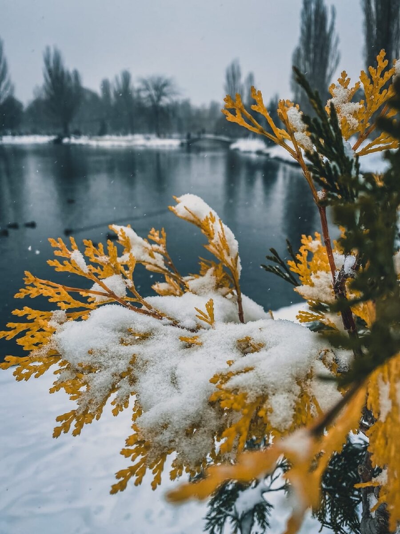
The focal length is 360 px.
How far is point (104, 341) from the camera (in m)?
0.25
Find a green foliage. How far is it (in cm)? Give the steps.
Position in the image: (282, 264)
Endpoints: (274, 248), (293, 285)
Apparent span = sqrt((293 - 274)^2 + (285 - 248)^2) = 42 px
Actual span ≈ 3.2 cm
Distance = focal length * actual span / apparent span = 360 * 3.2 / 42 = 27.4 cm
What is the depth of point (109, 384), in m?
0.24
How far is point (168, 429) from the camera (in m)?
0.22
